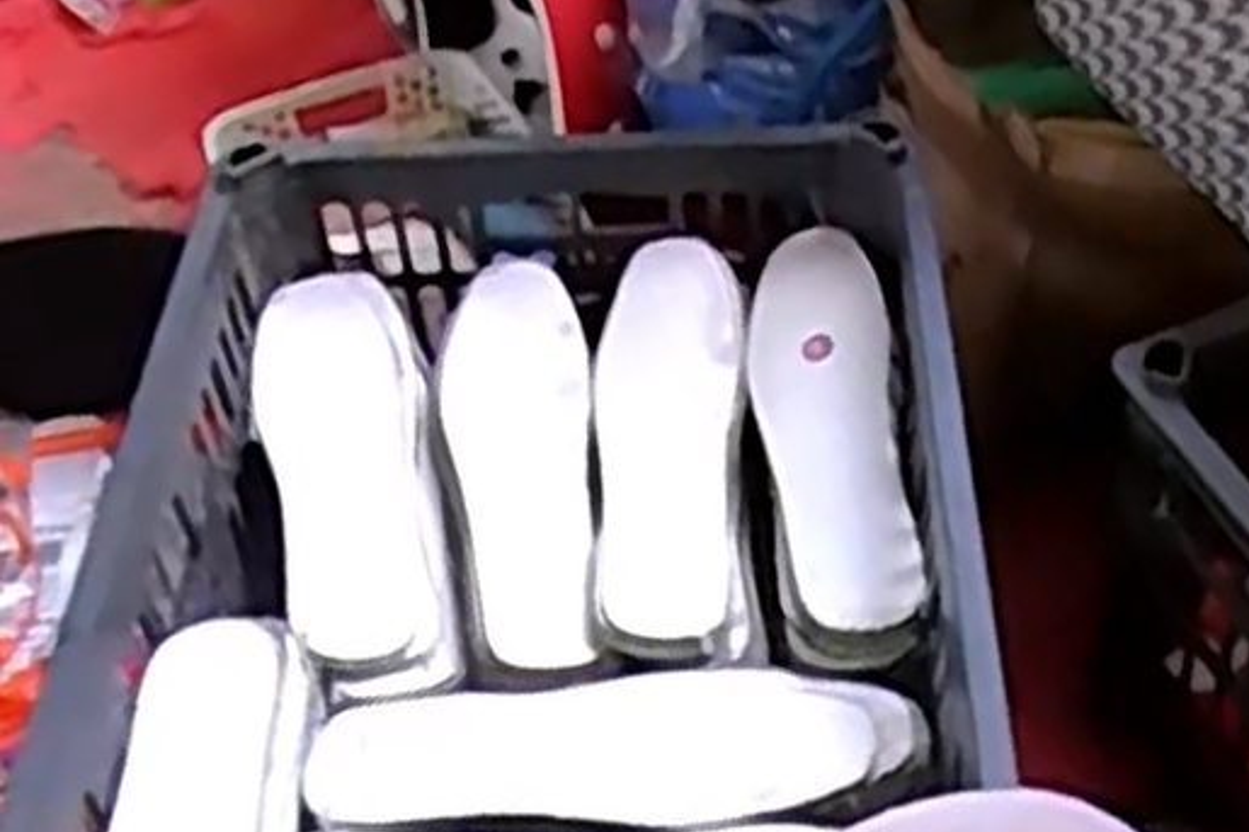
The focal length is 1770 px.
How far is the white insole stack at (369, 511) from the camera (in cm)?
81.4
